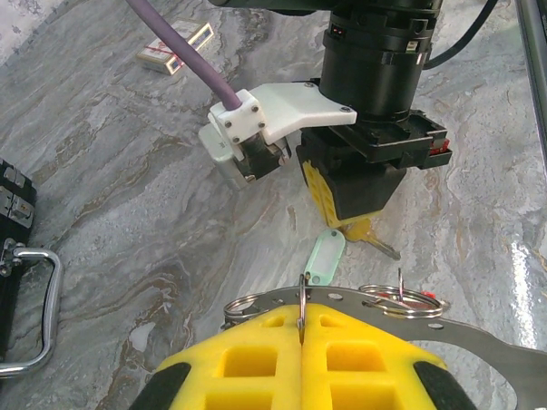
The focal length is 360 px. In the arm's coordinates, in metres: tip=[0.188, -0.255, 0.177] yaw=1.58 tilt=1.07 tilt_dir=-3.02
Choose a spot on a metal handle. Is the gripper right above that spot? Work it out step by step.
Metal handle: at (49, 315)
Where the gripper would land: (353, 392)
Error right in the picture: about -0.236 m
Error up in the picture: about 0.056 m
Picture right, in the arm's axes = (cos(yaw), sin(yaw)) = (cos(1.58), sin(1.58)) = (-0.009, 1.000)
Picture up, in the arm's axes = (-sin(yaw), cos(yaw)) = (-1.000, -0.009)
Move = error right * picture right + error up * picture up = -0.236 * (-0.009, 1.000) + 0.056 * (-1.000, -0.009) = (-0.054, -0.237) m
Goal = tip + move = (0.188, -0.255) + (-0.054, -0.237) = (0.134, -0.492) m
Distance to move = sqrt((-0.054)^2 + (-0.237)^2) = 0.243 m
Lined up (within 0.02 m)? 0.243 >= 0.02, so no
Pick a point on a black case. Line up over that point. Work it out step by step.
Black case: at (16, 188)
Where the gripper would land: (353, 392)
Error right in the picture: about -0.303 m
Error up in the picture: about 0.173 m
Picture right, in the arm's axes = (cos(yaw), sin(yaw)) = (cos(1.58), sin(1.58)) = (-0.009, 1.000)
Picture up, in the arm's axes = (-sin(yaw), cos(yaw)) = (-1.000, -0.009)
Move = error right * picture right + error up * picture up = -0.303 * (-0.009, 1.000) + 0.173 * (-1.000, -0.009) = (-0.170, -0.305) m
Goal = tip + move = (0.188, -0.255) + (-0.170, -0.305) = (0.018, -0.560) m
Distance to move = sqrt((-0.170)^2 + (-0.305)^2) = 0.349 m
Lined up already (within 0.02 m)? 0.349 >= 0.02, so no
